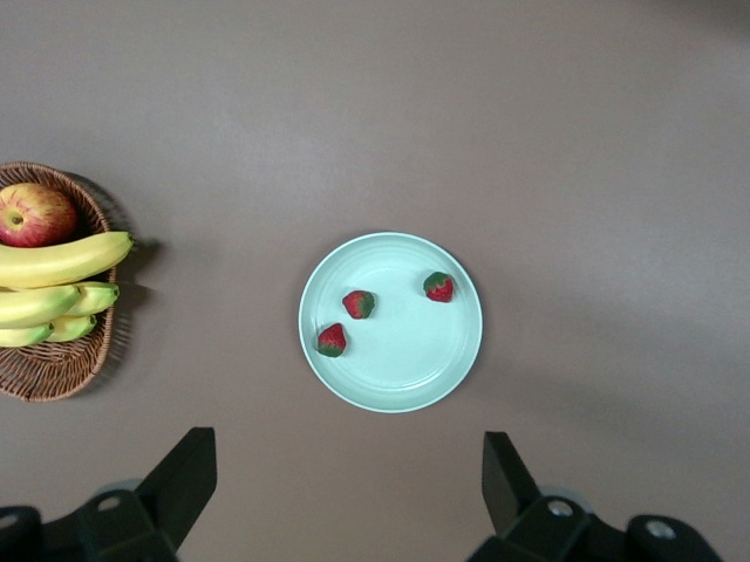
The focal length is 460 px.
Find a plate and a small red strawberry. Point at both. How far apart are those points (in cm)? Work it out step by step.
Plate: pixel (413, 351), depth: about 51.5 cm
Small red strawberry: pixel (360, 301), depth: about 48.4 cm
Difference across the image: about 8.2 cm
Depth difference = 51.5 - 48.4 = 3.1 cm
Distance = sqrt(difference across the image^2 + depth difference^2) = sqrt(8.2^2 + 3.1^2) = 8.8 cm
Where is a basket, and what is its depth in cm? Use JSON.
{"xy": [45, 371], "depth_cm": 55.7}
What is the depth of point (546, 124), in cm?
47.5
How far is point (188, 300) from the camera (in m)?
0.54
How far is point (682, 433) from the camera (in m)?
0.50
